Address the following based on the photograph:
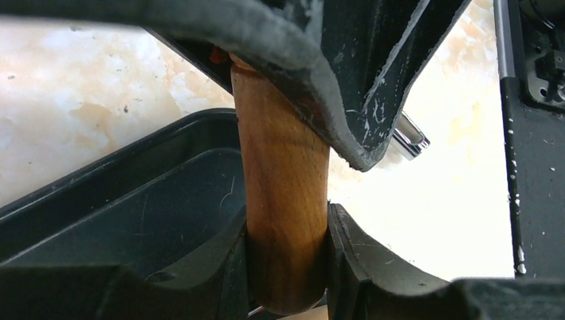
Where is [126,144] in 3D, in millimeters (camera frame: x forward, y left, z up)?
(196, 88, 9)

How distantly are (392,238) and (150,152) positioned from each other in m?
0.152

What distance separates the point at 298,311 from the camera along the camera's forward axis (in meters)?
0.116

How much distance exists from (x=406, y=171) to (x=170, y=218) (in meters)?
0.151

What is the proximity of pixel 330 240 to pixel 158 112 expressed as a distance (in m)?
0.139

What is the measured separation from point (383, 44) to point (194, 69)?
0.556ft

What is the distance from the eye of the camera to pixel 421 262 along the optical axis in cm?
21.2

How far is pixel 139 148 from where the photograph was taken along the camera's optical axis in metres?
0.184

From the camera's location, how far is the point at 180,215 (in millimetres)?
191

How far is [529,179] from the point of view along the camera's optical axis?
0.247 m

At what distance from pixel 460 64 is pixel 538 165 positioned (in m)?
0.098

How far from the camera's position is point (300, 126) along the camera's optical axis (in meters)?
0.090

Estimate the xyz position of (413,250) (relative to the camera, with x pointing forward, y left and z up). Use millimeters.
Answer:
(213, -83, -57)

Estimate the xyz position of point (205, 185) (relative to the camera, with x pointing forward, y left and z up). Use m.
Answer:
(0.199, 0.044, -0.015)

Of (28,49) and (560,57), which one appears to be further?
(560,57)

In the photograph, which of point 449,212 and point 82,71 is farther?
point 449,212

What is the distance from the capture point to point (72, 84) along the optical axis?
20.0cm

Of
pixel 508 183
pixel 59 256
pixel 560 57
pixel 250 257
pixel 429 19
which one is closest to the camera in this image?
pixel 429 19

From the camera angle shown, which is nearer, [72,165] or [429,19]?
[429,19]

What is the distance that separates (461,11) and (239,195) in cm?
15.0

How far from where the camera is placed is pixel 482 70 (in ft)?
0.891

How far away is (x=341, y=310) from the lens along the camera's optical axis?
4.08 inches

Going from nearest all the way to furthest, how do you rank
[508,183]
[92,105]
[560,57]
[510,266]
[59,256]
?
[59,256] → [92,105] → [510,266] → [508,183] → [560,57]
